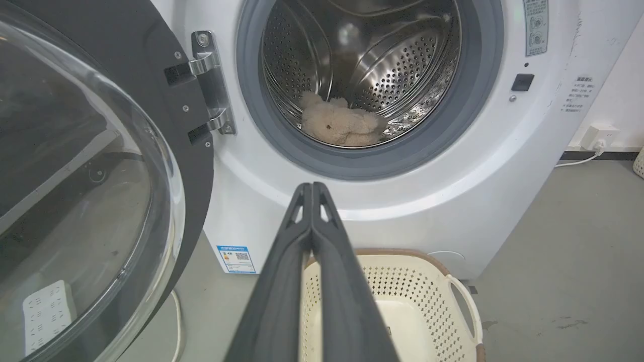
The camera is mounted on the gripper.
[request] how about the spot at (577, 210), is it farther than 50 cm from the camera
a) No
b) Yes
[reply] b
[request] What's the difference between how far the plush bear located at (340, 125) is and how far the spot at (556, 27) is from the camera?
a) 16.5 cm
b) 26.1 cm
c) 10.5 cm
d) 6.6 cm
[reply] b
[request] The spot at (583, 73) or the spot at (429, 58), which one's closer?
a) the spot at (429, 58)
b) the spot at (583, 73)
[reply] b
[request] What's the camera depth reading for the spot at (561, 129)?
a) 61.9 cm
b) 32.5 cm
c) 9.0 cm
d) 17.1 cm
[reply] b
